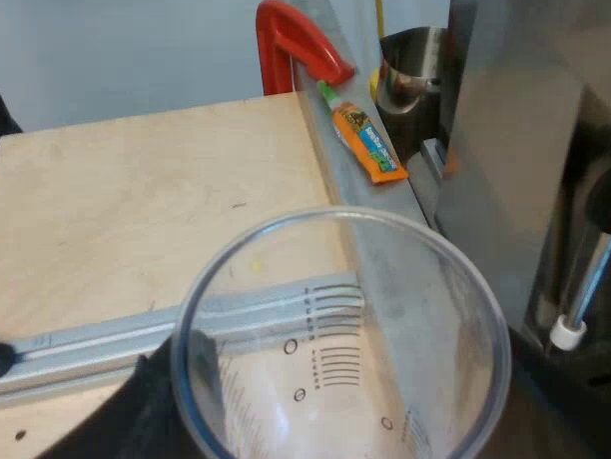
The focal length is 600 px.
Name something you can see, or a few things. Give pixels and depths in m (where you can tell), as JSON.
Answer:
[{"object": "steel pitcher", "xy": [408, 72], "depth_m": 0.460}, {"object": "orange glue tube", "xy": [368, 142], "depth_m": 0.437}, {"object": "red clamp", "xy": [294, 47], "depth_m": 0.529}, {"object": "clear measuring glass", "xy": [338, 337]}]

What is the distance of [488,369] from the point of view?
0.322ft

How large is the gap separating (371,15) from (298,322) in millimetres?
997

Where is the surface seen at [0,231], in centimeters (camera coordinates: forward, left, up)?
(48.7, 24.1, -0.2)

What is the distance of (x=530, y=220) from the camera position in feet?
0.900

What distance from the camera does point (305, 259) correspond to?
12.9 cm

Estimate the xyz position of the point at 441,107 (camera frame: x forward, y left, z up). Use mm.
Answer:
(395, -89, 79)

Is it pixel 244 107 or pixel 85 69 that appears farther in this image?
pixel 85 69

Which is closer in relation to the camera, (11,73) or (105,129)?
(105,129)

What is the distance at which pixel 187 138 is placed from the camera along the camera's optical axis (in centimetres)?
55.2

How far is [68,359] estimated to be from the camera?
1.217ft

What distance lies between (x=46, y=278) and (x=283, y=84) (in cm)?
27.5

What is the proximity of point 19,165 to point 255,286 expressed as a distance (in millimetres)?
485

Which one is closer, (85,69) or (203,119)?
(203,119)

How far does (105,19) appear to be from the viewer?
3.397 feet

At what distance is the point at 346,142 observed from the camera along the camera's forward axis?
44.7cm

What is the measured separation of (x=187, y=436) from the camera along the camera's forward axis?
9.7cm

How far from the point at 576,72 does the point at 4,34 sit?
40.78 inches
